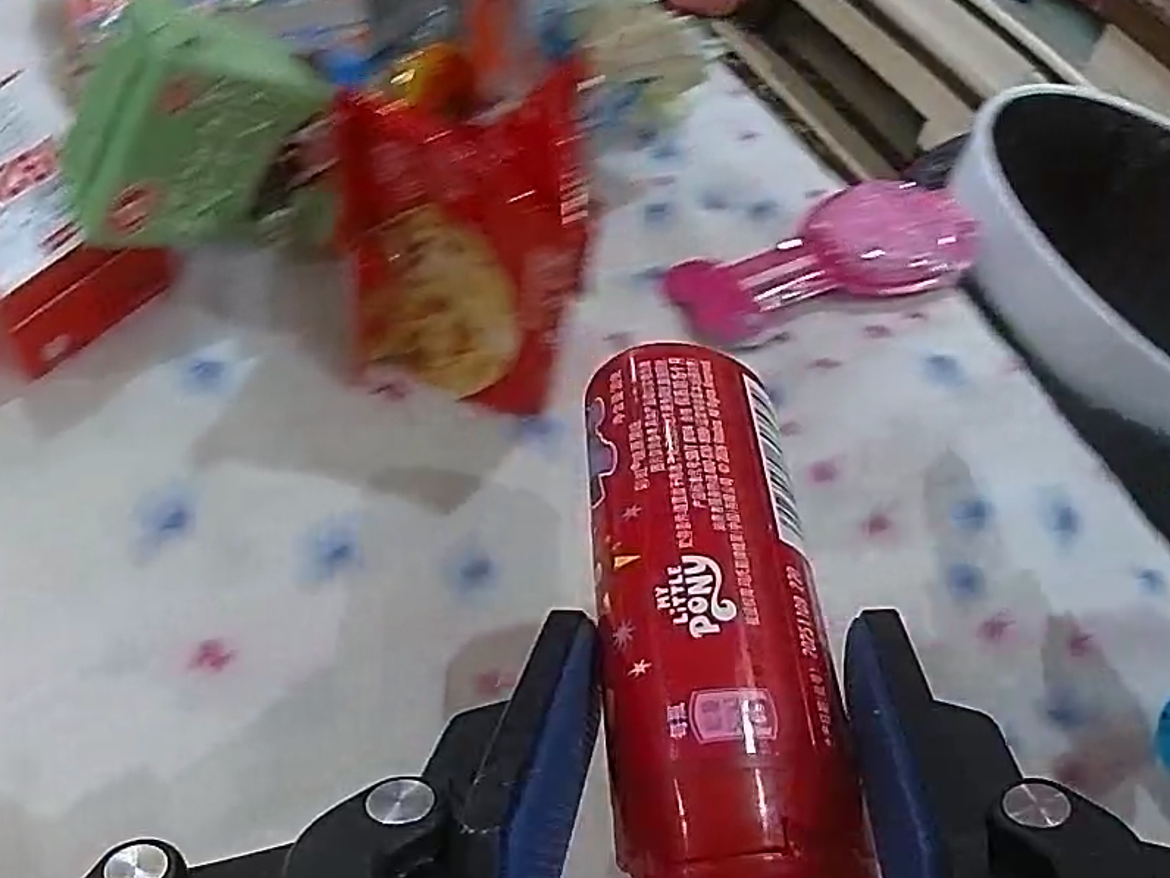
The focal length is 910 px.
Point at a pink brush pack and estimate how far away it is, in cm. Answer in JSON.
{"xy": [848, 250], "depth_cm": 26.4}
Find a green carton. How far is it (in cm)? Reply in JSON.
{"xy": [187, 147], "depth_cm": 16.3}
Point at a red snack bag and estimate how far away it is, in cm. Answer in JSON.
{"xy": [466, 236], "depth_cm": 18.0}
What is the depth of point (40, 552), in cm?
15.0
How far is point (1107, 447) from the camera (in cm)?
26.5
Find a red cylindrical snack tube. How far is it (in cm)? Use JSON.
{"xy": [723, 647], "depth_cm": 10.9}
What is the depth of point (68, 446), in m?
0.167
